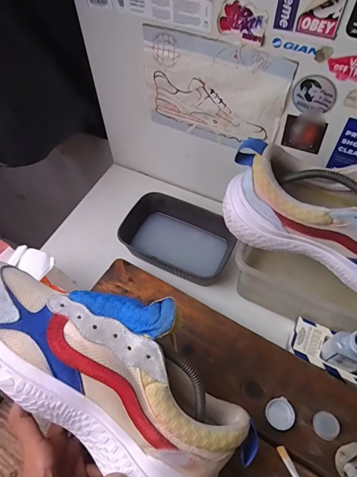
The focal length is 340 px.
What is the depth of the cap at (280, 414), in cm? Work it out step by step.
Opposite edges: (280, 396), (280, 431)
True size ~ 3.9 cm
Size in pixels = 431 - 396 = 35 px
Distance from the camera = focal length * true size / size in pixels = 340 * 3.9 / 35 = 37.9 cm
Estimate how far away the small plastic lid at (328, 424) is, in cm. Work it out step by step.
Opposite edges: (326, 411), (326, 441)
True size ~ 3.2 cm
Size in pixels = 441 - 411 = 30 px
Distance from the camera = focal length * true size / size in pixels = 340 * 3.2 / 30 = 36.3 cm
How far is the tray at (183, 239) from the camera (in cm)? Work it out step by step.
Opposite edges: (126, 214), (228, 258)
True size ~ 17.2 cm
Size in pixels = sqrt((228 - 126)**2 + (258 - 214)**2) = 111 px
Distance from the camera = focal length * true size / size in pixels = 340 * 17.2 / 111 = 52.7 cm
